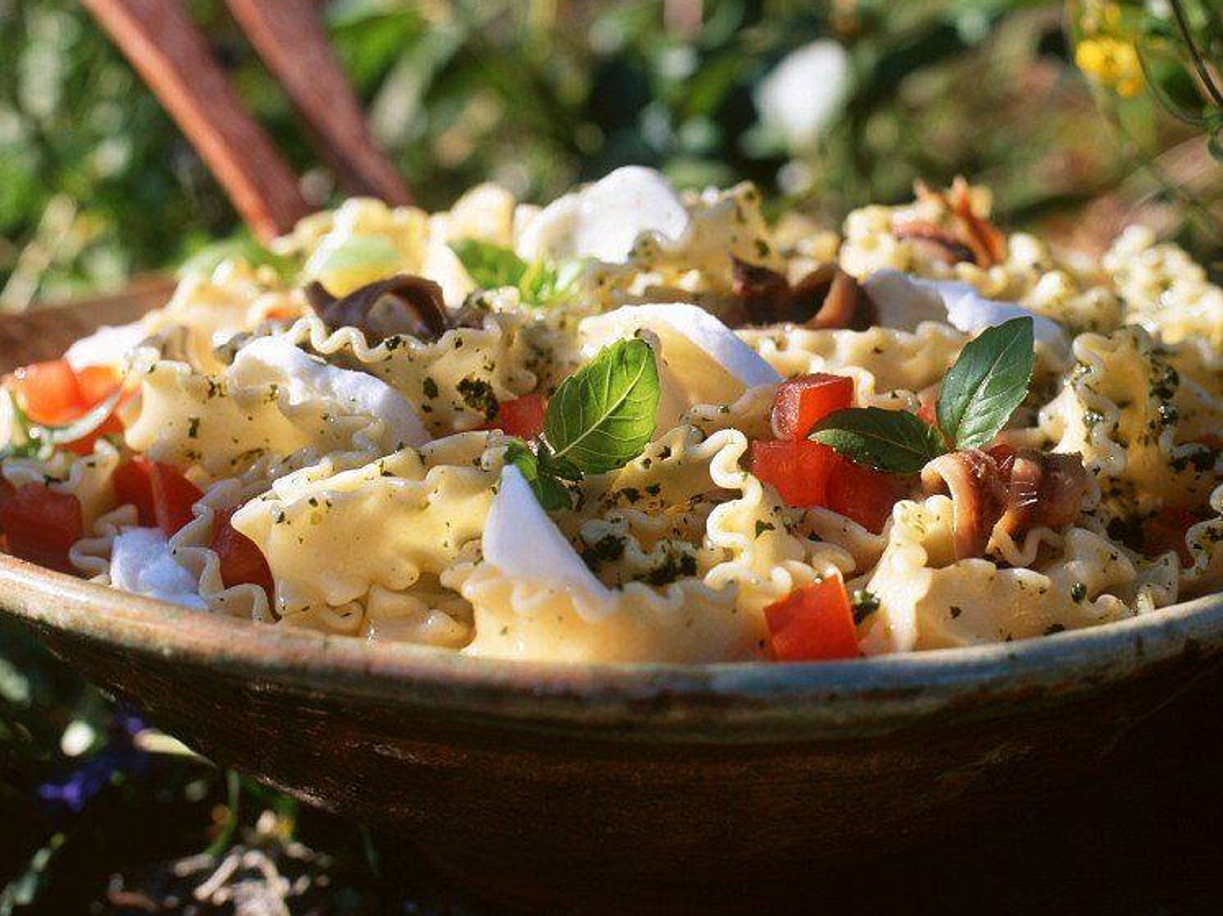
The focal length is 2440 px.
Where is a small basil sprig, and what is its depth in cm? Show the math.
Location: (958, 407)
Opposite edges: (848, 458), (1035, 356)
Span in the image = √((1035 − 848)² + (458 − 356)²) = 213 px
True span ≈ 3.6 cm
Depth = focal length × true span ÷ span in the image = 2440 × 3.6 ÷ 213 = 41.2 cm
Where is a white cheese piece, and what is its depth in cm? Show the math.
Location: (953, 308)
Opposite edges: (864, 289), (1068, 340)
Span in the image = √((1068 − 864)² + (340 − 289)²) = 210 px
True span ≈ 4.1 cm
Depth = focal length × true span ÷ span in the image = 2440 × 4.1 ÷ 210 = 47.6 cm
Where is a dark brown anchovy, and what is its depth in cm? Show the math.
Location: (1009, 494)
Opposite edges: (927, 490), (1094, 487)
Span in the image = √((1094 − 927)² + (490 − 487)²) = 167 px
True span ≈ 2.8 cm
Depth = focal length × true span ÷ span in the image = 2440 × 2.8 ÷ 167 = 40.9 cm
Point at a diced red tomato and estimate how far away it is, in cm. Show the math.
Location: (66, 397)
Opposite edges: (4, 379), (118, 412)
Span in the image = √((118 − 4)² + (412 − 379)²) = 119 px
True span ≈ 2.4 cm
Depth = focal length × true span ÷ span in the image = 2440 × 2.4 ÷ 119 = 49.2 cm
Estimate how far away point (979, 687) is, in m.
0.359
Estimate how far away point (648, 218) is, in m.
0.486
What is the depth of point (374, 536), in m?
0.404
